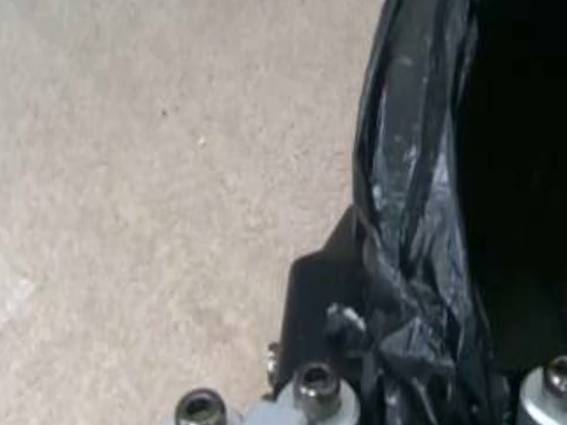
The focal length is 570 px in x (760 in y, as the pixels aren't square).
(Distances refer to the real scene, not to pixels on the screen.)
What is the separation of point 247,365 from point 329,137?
11.1 cm

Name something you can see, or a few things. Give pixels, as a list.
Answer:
- crinkly black bag liner (415, 301)

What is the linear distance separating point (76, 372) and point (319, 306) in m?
0.230

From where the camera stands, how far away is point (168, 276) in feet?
1.057

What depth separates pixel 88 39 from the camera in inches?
15.97

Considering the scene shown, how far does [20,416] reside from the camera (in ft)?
1.009

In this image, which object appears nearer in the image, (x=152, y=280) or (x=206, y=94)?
(x=152, y=280)

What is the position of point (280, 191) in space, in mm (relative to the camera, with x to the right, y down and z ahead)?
(-1, -9, 330)

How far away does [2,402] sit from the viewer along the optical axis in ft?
1.025

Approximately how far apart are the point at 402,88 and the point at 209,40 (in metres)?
0.279

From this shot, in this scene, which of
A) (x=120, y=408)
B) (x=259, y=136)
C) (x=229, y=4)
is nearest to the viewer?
(x=120, y=408)

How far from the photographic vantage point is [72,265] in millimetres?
337

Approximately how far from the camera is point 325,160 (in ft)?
1.088

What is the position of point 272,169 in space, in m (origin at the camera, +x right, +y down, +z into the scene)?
(-0.005, -0.019, 0.336)

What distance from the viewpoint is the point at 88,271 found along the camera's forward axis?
1.093 feet

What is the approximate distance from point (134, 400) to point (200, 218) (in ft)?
0.276

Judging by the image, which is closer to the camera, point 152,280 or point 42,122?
point 152,280

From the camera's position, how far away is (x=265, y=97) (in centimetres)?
35.7
